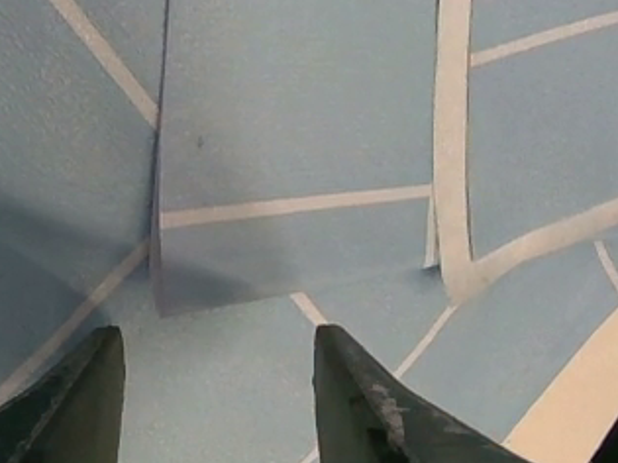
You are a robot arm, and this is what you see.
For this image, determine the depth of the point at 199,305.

around 15.5 cm

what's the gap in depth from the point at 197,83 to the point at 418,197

around 4.6 cm

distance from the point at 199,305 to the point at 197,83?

around 4.6 cm

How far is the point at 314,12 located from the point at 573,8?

around 7.6 cm

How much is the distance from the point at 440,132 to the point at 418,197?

around 1.6 cm

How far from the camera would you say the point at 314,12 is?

around 14.6 cm

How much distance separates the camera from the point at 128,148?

around 13.3 cm

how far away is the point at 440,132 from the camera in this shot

around 17.8 cm

